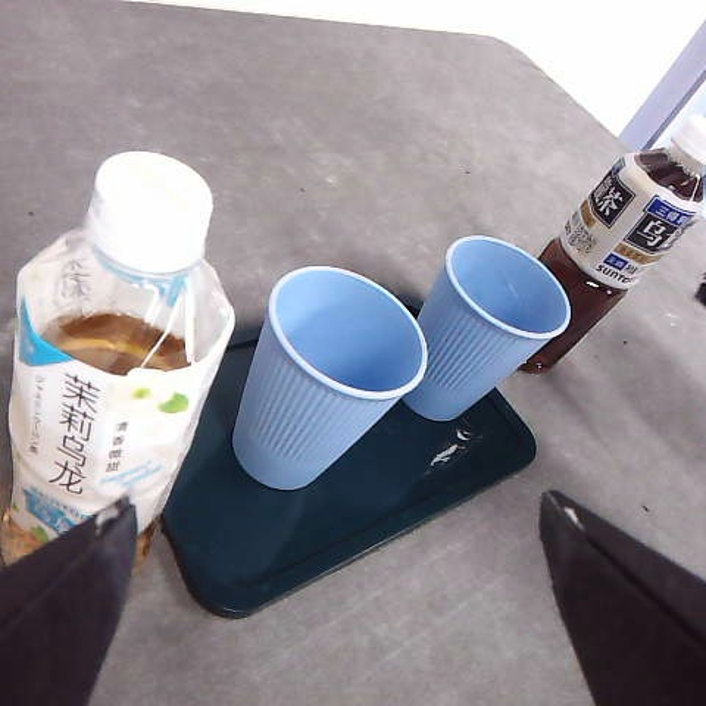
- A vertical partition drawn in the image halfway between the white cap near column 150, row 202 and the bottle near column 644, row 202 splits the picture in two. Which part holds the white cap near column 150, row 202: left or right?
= left
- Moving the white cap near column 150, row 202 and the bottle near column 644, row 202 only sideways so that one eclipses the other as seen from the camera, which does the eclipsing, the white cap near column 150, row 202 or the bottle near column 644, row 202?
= the white cap
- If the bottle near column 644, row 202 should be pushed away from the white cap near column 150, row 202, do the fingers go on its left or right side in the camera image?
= left
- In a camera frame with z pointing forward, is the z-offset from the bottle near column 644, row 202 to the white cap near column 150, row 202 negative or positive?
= negative
